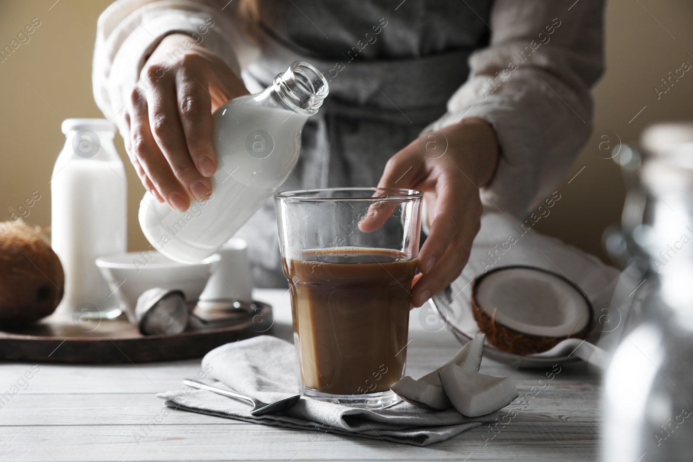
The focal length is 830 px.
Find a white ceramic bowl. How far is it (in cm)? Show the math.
Location: (152, 276)
Endpoints: (104, 277), (211, 273)
Span in pixels = sqrt((211 - 104)^2 + (277 - 273)^2) = 107 px
Actual span ≈ 10.7 cm
Distance from the camera = focal length * actual span / span in pixels = 830 * 10.7 / 107 = 83.0 cm
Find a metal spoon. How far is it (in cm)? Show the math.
Location: (255, 402)
Endpoints: (183, 382), (293, 405)
Span in pixels = sqrt((293 - 183)^2 + (405 - 382)^2) = 112 px
Actual span ≈ 8.0 cm
Distance from the camera = focal length * actual span / span in pixels = 830 * 8.0 / 112 = 59.3 cm
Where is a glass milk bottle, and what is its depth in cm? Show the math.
Location: (241, 165)
Endpoints: (168, 256), (317, 69)
Span in pixels = sqrt((317 - 168)^2 + (256 - 69)^2) = 239 px
Actual span ≈ 18.3 cm
Distance from the camera = focal length * actual span / span in pixels = 830 * 18.3 / 239 = 63.6 cm
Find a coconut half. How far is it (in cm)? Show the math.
Location: (529, 309)
Endpoints: (471, 301), (592, 318)
Span in pixels = sqrt((592 - 471)^2 + (318 - 301)^2) = 122 px
Actual span ≈ 11.2 cm
Distance from the camera = focal length * actual span / span in pixels = 830 * 11.2 / 122 = 76.2 cm
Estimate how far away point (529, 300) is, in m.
0.779
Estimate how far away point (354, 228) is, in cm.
59.5
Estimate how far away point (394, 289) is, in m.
0.619
